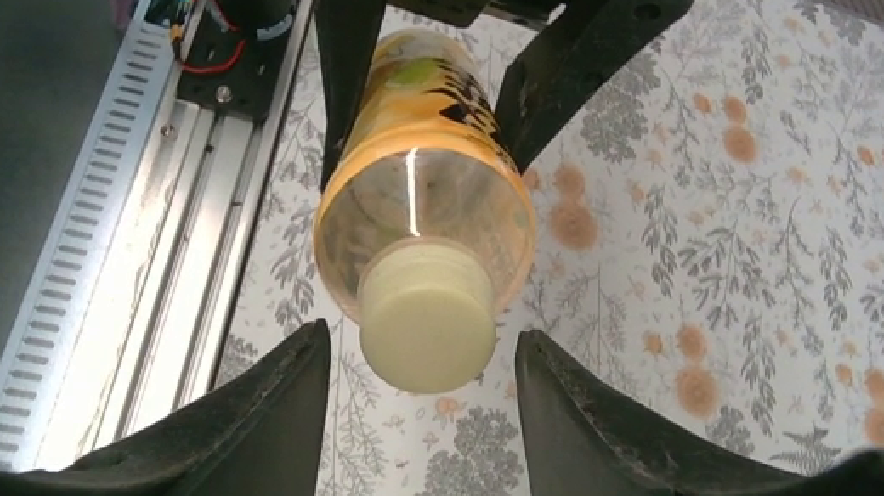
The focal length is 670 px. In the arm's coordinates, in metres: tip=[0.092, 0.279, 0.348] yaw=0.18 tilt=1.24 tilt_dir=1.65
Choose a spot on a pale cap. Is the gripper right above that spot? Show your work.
Pale cap: pixel (427, 325)
Going straight down, the gripper lands at: (422, 343)
Offset right in the image ~ -0.002 m
Offset up in the image ~ 0.001 m
Image right, in the arm's axes = (cos(yaw), sin(yaw)) = (cos(0.18), sin(0.18)) = (0.984, 0.179)
Image up, in the arm's axes = (-sin(yaw), cos(yaw)) = (-0.179, 0.984)
Move = offset right * image right + offset up * image up = -0.002 * (0.984, 0.179) + 0.001 * (-0.179, 0.984) = (-0.002, 0.001) m
Goal = tip + move = (0.092, 0.279) + (-0.002, 0.001) = (0.090, 0.280) m
Distance to move = sqrt((-0.002)**2 + 0.001**2) = 0.002 m
Lined up (within 0.02 m)? 0.002 < 0.02, so yes
